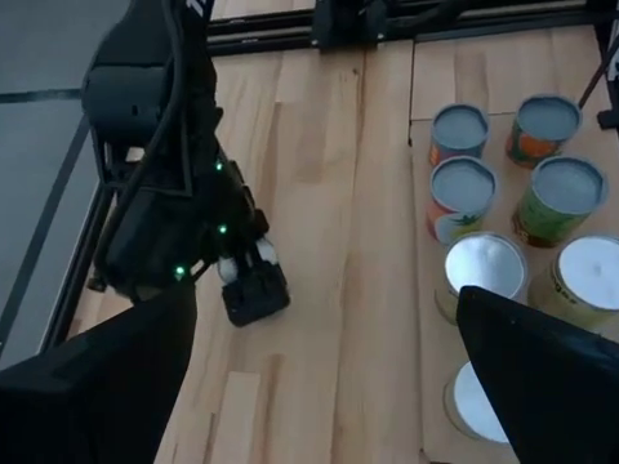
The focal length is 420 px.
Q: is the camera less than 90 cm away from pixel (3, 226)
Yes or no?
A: No.
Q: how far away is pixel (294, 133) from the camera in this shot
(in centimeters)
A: 65.6
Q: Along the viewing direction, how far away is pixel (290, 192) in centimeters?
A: 60.9
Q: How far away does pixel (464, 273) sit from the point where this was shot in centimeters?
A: 37.1
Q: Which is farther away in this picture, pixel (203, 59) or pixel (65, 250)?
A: pixel (65, 250)
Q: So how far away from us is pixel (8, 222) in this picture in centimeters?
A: 189.2
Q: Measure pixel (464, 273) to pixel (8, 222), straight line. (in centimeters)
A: 216.8
